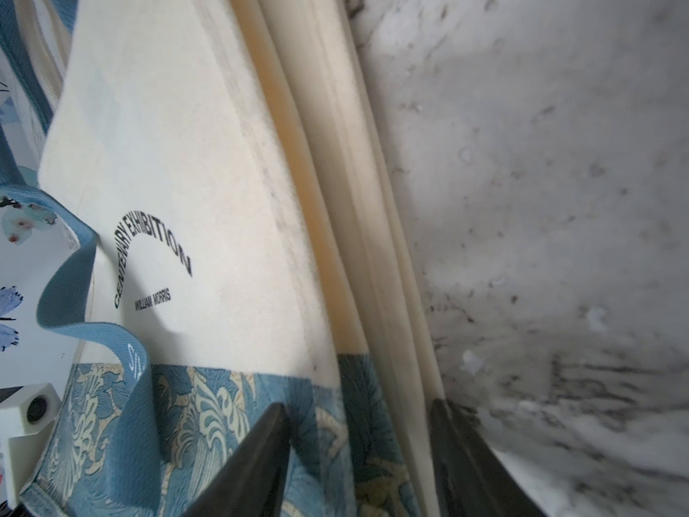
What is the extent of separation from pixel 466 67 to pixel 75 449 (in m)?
0.334

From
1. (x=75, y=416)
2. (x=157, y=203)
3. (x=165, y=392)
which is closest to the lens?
(x=157, y=203)

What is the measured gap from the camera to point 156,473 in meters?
0.161

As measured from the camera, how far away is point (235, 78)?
85 millimetres

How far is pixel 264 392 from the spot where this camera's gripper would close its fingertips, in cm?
3.4

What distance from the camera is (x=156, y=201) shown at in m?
0.140

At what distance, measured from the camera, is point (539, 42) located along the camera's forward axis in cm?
6.0

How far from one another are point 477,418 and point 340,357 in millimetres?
48

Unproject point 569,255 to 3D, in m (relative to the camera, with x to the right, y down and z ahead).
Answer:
(0.052, -0.001, 0.066)

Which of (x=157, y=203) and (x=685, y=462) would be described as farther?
(x=157, y=203)

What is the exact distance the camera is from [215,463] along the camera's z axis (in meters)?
0.136

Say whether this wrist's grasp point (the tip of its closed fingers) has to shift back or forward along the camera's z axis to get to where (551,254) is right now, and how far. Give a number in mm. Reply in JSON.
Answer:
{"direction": "back", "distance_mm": 27}

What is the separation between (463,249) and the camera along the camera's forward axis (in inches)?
3.19

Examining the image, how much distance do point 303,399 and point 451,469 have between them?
1.74 inches

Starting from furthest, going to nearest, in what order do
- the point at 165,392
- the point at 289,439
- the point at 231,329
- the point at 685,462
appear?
the point at 165,392, the point at 231,329, the point at 289,439, the point at 685,462

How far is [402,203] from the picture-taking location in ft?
0.290

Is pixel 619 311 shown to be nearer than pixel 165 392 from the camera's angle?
Yes

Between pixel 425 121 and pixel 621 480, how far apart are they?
99 millimetres

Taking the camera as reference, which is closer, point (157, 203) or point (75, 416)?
point (157, 203)

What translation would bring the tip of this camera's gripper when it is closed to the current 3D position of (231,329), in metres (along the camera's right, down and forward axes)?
(-0.048, -0.024, 0.021)

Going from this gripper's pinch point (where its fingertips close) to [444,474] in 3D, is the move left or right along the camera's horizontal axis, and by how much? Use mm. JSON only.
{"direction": "right", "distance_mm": 25}

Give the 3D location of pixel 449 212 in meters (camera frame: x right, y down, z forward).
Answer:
(0.030, -0.012, 0.080)

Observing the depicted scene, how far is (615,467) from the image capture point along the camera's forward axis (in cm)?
7.0

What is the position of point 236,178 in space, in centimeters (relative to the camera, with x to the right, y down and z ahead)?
(-3.5, -2.5, 9.6)

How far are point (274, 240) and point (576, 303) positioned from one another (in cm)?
8.0

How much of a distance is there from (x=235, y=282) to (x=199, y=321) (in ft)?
0.137

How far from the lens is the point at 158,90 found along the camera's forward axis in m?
0.114
